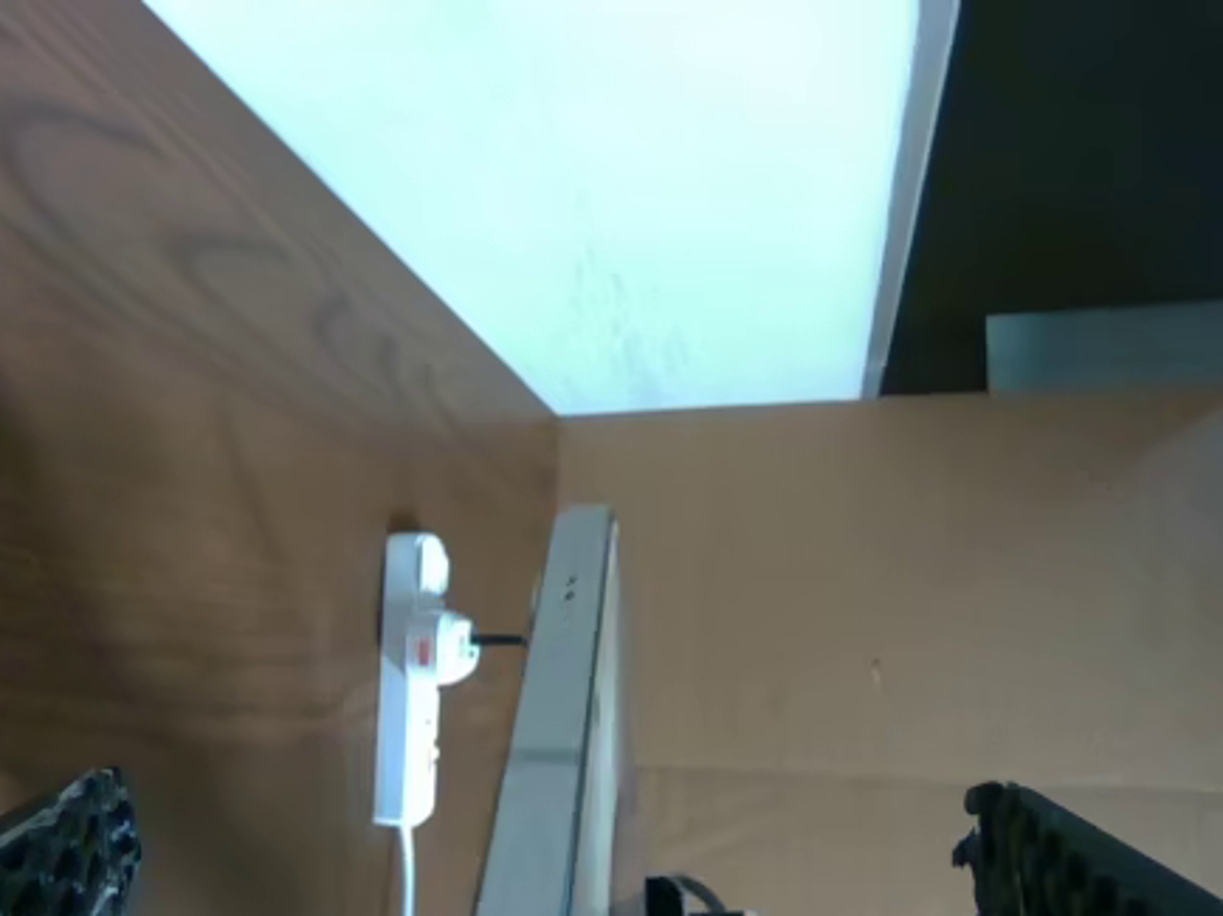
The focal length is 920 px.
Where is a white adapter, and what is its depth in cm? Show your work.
Location: (429, 649)
Opposite edges: (421, 822), (434, 538)
Size in the image = √((434 − 421)² + (822 − 538)²) = 284 px
Actual size ≈ 20.8 cm
Distance = focal length × actual size / size in the image = 920 × 20.8 / 284 = 67.4 cm
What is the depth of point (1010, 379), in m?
1.005
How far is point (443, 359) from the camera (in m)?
0.785
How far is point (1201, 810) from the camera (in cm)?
87.6
